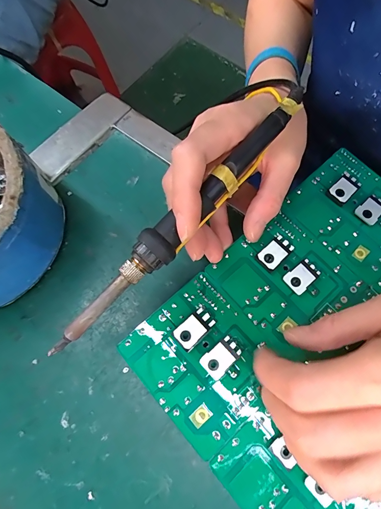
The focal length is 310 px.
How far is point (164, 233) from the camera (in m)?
0.166
